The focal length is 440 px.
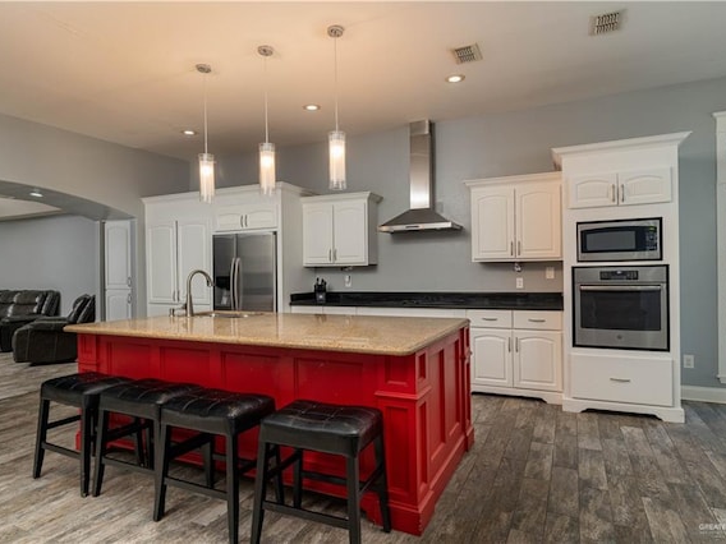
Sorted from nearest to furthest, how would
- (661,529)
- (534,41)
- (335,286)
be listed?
(661,529), (534,41), (335,286)

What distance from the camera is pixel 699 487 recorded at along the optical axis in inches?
95.0

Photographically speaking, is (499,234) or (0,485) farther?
(499,234)

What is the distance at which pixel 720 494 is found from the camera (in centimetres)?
233

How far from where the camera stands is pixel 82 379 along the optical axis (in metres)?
2.60

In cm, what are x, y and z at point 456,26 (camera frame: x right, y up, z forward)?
(63, 165, 295)

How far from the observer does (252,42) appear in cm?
311

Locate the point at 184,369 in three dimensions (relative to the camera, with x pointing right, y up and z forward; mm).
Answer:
(-1098, -602, 2699)

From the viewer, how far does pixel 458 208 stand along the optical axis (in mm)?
4828

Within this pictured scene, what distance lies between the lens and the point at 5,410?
398 cm

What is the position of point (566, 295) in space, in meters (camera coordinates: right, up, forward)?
(1.77, -0.20, 3.80)

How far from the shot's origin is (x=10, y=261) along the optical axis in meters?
8.82

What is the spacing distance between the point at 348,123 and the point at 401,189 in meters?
0.96

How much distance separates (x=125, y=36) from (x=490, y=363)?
394cm

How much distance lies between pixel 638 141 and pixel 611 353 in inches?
68.1

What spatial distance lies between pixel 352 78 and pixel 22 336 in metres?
5.63

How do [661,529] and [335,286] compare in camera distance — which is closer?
[661,529]

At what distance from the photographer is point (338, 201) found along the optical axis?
5019 mm

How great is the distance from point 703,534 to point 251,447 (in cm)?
227

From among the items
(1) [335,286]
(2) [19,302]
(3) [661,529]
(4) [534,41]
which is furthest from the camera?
(2) [19,302]

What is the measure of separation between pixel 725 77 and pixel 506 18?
8.01 ft

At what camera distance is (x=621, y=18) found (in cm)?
288

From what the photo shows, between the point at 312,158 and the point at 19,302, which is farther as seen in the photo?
the point at 19,302
